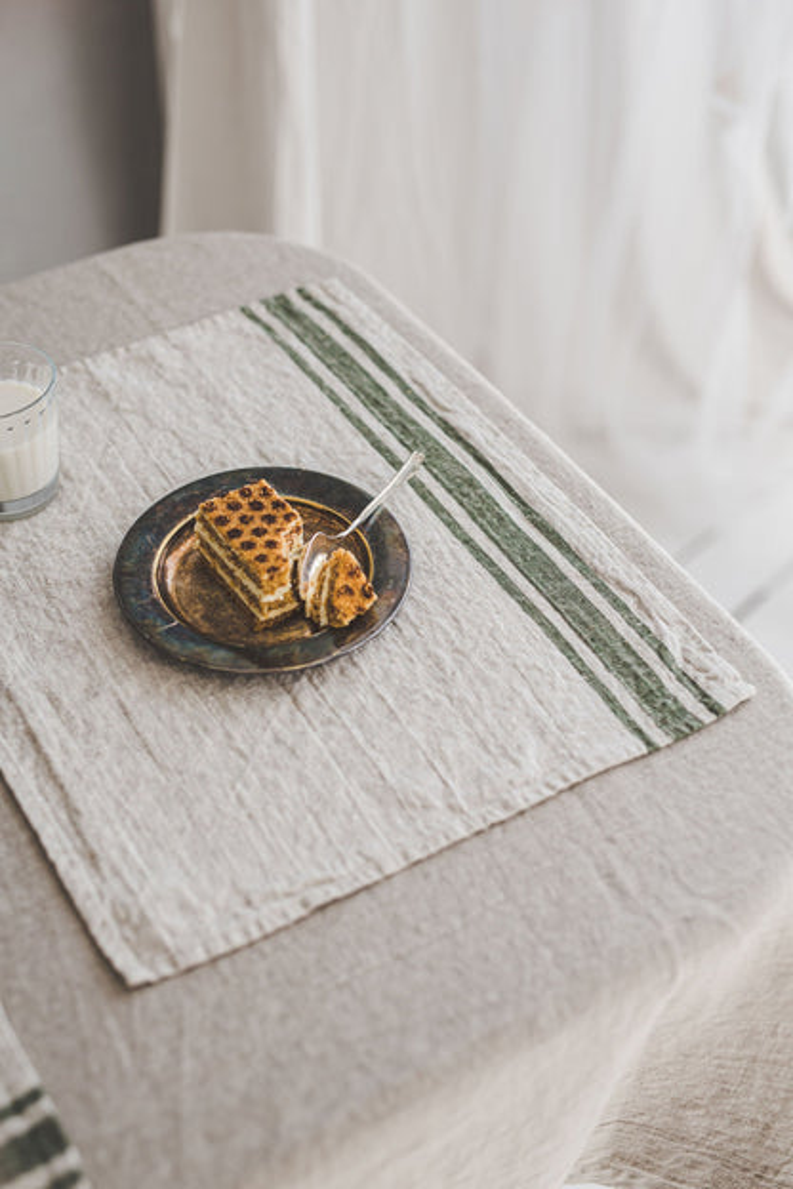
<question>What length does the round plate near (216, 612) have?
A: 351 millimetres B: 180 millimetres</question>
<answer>B</answer>
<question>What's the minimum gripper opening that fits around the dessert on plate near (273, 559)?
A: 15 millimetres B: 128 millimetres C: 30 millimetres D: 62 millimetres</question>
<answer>D</answer>
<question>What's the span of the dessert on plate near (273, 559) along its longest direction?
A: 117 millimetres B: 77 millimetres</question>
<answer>A</answer>
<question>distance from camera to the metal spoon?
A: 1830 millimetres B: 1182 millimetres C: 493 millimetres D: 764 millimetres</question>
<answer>B</answer>
